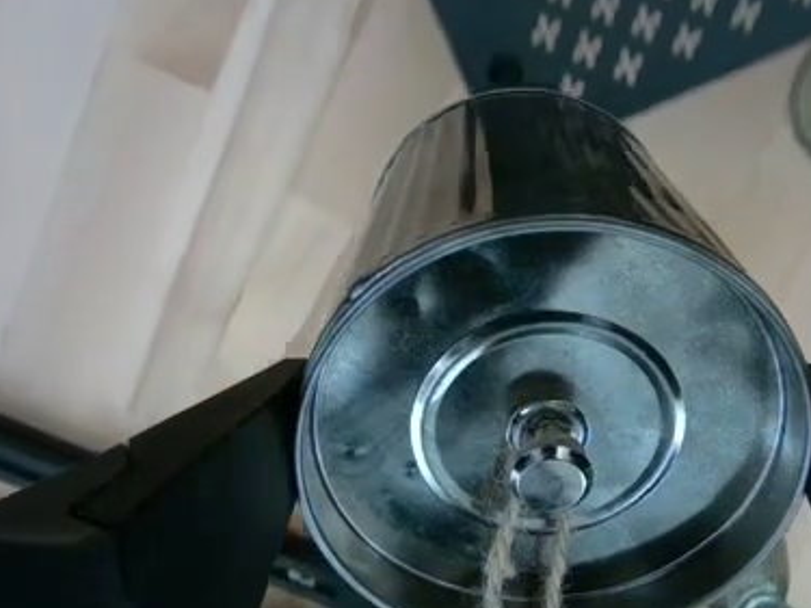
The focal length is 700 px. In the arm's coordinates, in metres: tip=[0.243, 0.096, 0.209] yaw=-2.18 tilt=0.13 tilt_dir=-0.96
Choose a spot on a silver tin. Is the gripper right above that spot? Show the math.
Silver tin: pixel (546, 440)
Going straight down, the gripper lands at: (546, 393)
Error right in the picture ≈ -0.002 m
Error up in the picture ≈ 0.000 m
Picture right, in the arm's axes = (cos(yaw), sin(yaw)) = (cos(-2.18), sin(-2.18)) = (-0.572, -0.820)
Picture up, in the arm's axes = (-sin(yaw), cos(yaw)) = (0.820, -0.572)
Move = error right × picture right + error up × picture up = -0.002 × (-0.572, -0.820) + 0.000 × (0.820, -0.572) = (0.001, 0.002) m
New position = tip + move = (0.243, 0.096) + (0.001, 0.002) = (0.244, 0.098) m
Length of the move = √(0.001² + 0.002²) = 0.002 m
Lined up (within 0.02 m)? 0.002 < 0.02, so yes
